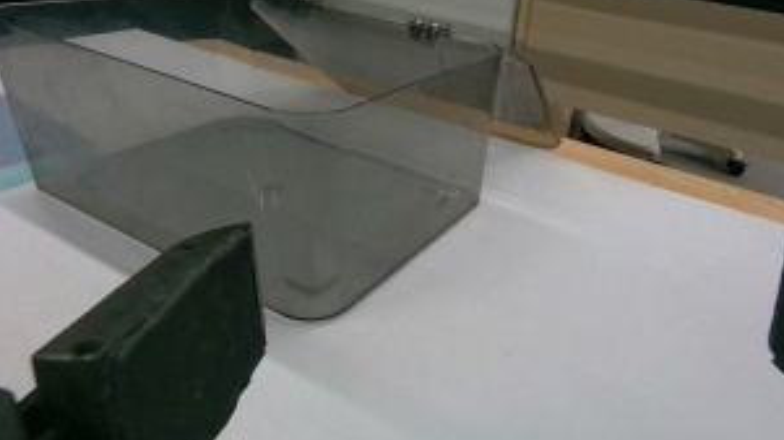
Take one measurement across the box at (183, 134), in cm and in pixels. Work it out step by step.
Real size ≈ 25.6 cm
Opposite edges: (7, 99), (477, 193)
Apparent size = √((477 - 7)² + (193 - 99)²) = 479 px
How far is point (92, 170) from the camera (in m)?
0.28
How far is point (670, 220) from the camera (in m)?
0.37
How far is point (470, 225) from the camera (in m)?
0.34
